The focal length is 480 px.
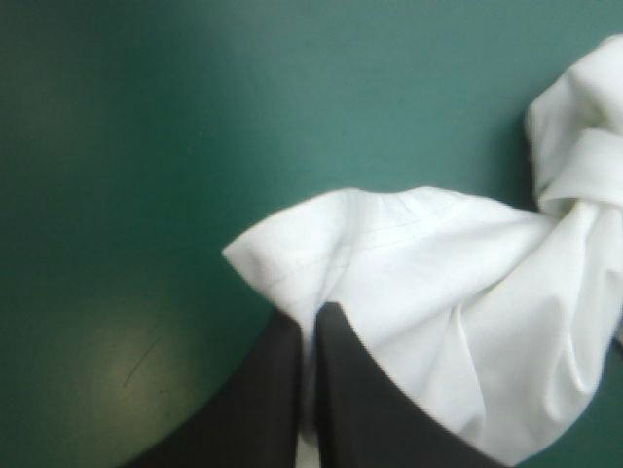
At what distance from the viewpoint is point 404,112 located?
0.285 metres

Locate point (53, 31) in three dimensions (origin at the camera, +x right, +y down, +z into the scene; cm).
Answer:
(-15.9, -11.1, 30.3)

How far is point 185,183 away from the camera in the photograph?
0.933 ft

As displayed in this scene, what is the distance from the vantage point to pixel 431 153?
28.0cm

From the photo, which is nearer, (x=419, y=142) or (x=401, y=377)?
(x=401, y=377)

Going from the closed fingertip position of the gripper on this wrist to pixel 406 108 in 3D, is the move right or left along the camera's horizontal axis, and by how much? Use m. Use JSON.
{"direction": "right", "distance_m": 0.057}

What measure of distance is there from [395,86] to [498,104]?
0.061 meters

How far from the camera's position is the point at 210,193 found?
0.927ft

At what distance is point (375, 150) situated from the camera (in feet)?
0.924

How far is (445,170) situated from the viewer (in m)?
0.278

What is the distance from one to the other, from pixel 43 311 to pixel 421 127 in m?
0.241

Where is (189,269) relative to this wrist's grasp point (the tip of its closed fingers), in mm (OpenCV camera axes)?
(-69, 3, 156)

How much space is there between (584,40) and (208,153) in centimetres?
23.2

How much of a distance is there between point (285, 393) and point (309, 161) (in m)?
0.213

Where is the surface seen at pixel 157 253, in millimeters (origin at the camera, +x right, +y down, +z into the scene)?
(-87, 25, 279)

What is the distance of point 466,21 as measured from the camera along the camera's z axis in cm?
29.2

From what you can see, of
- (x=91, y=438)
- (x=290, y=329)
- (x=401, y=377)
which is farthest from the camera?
(x=91, y=438)

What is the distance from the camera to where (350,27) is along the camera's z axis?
0.295m

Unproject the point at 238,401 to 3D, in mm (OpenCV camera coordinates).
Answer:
(-11, 30, 75)

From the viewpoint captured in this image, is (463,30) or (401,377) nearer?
(401,377)

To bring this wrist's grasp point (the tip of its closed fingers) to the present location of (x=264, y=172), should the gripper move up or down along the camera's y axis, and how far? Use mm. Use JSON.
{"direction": "up", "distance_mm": 54}

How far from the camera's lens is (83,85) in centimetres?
29.7

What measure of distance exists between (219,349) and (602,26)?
0.291 m

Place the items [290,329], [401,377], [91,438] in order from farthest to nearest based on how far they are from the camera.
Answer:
[91,438] > [401,377] > [290,329]

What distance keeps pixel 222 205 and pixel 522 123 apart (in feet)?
0.588

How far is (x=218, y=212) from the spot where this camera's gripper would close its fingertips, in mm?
172
